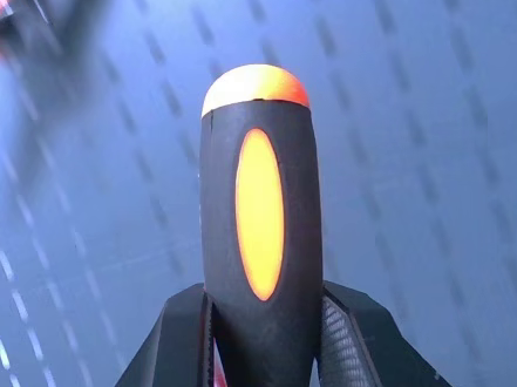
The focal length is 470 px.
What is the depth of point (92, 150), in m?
0.20
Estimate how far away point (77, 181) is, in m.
0.21
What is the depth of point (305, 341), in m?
0.09
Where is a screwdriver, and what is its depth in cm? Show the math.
Location: (260, 263)
Edge pixels: (206, 291), (320, 286)
Span in pixels = sqrt((320 - 206)^2 + (291 - 286)^2) = 114 px
Actual span ≈ 2.1 cm
Distance from the camera = focal length * actual span / span in pixels = 470 * 2.1 / 114 = 8.7 cm
